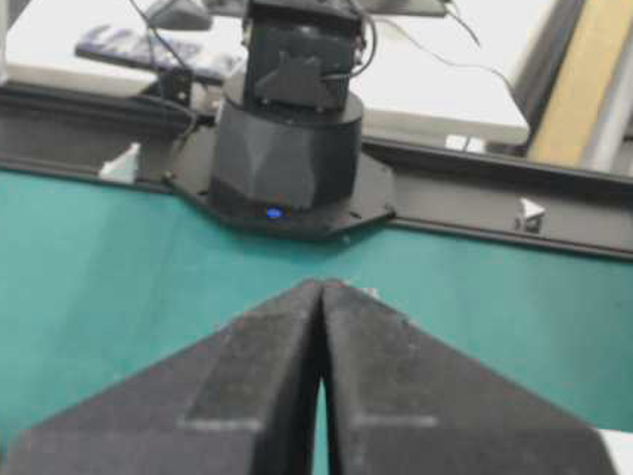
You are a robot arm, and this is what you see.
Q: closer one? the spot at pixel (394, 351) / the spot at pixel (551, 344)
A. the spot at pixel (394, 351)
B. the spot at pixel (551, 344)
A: A.
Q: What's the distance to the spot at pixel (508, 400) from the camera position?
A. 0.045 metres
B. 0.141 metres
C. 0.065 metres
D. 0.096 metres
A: D.
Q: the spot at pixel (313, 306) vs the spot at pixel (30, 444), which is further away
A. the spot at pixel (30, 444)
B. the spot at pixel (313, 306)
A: B.
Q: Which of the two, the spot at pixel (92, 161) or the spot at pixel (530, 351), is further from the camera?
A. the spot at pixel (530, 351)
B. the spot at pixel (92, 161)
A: B.
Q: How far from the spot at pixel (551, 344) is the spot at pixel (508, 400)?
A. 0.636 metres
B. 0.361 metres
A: A.
